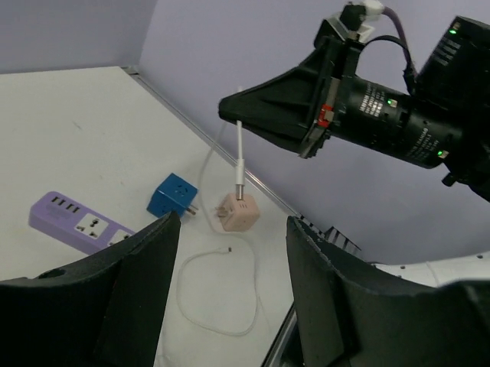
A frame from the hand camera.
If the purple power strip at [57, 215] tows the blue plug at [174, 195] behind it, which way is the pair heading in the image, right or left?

left

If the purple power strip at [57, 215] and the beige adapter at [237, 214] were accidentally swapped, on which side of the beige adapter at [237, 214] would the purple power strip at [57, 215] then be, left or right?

right

